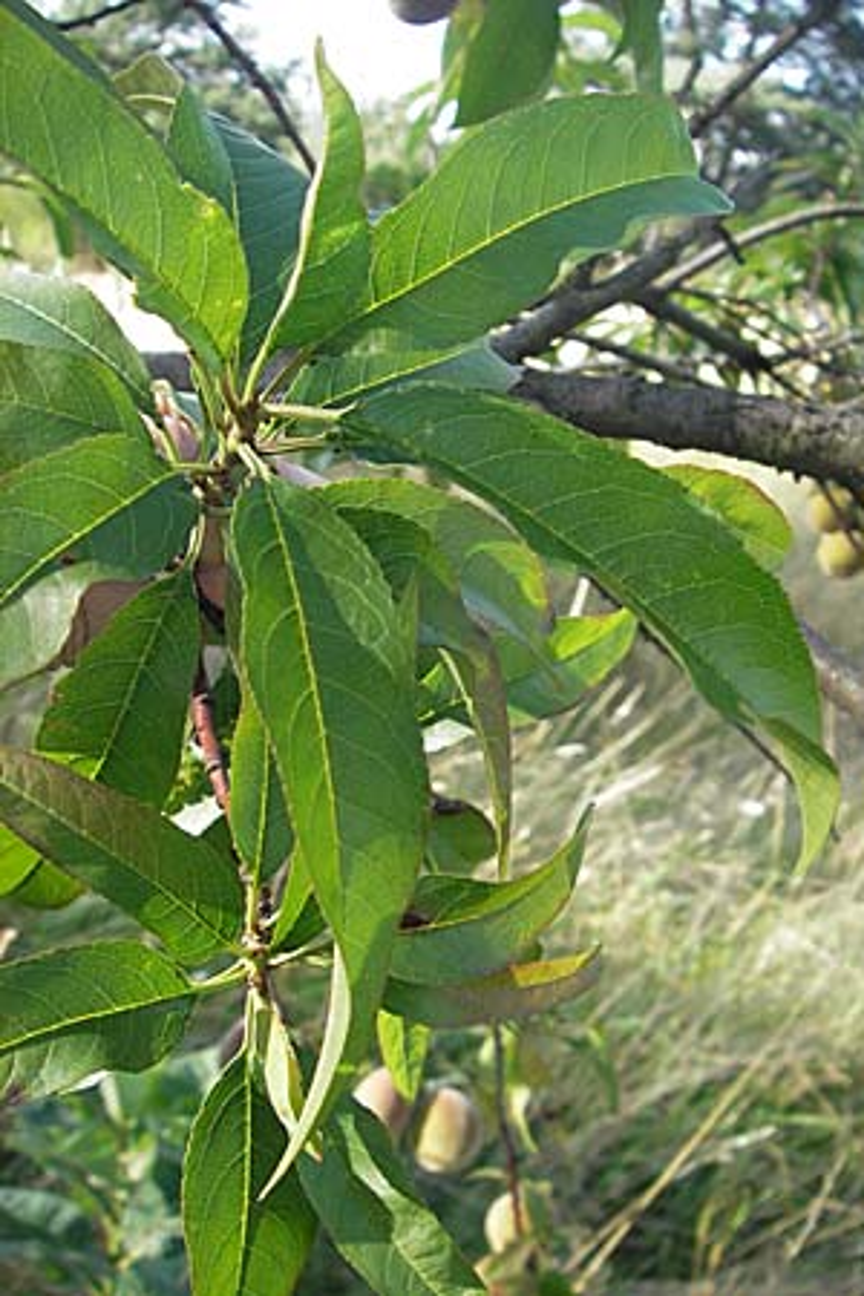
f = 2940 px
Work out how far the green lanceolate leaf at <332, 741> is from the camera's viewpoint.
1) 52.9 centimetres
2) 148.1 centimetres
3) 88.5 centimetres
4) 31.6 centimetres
1
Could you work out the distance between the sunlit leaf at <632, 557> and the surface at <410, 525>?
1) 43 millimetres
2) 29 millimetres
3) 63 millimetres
1
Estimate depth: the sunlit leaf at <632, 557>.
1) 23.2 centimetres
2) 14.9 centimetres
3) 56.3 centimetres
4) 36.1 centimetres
3
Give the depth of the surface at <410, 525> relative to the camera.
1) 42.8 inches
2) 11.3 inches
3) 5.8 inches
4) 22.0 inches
4
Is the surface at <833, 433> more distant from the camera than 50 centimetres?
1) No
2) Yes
2
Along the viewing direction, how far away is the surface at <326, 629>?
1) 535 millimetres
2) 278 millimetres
1
